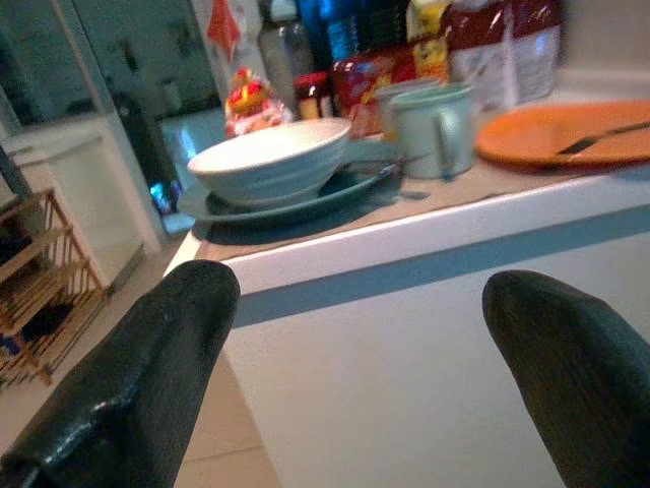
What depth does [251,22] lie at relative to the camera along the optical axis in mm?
711

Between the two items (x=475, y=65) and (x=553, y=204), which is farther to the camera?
(x=475, y=65)

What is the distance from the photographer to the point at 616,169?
34.3 centimetres

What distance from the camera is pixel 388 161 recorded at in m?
0.41

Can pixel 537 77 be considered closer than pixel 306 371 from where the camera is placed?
No

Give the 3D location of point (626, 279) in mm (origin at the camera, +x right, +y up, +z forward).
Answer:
(298, -32, 411)

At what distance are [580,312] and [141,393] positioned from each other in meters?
0.07

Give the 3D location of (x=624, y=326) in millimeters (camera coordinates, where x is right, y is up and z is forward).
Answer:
(48, -13, 67)

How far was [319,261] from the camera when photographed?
0.35 metres

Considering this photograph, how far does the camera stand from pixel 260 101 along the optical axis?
630mm

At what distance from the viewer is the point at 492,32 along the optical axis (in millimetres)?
602

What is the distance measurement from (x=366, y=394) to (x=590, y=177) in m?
0.31

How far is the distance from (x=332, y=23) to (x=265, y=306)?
23.85 inches

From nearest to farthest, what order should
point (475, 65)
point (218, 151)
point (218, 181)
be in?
point (218, 181) < point (218, 151) < point (475, 65)

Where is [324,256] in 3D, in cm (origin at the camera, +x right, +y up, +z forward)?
(-0.4, -0.9, 35.3)

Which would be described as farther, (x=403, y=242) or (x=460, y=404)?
(x=460, y=404)

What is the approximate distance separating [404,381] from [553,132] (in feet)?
1.05

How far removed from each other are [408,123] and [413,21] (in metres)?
0.47

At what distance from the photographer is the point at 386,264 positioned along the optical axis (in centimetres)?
38.0

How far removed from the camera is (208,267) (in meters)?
0.09

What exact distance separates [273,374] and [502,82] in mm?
540

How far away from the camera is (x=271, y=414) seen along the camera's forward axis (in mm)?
463

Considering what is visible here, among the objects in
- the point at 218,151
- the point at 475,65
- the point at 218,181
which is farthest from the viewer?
the point at 475,65
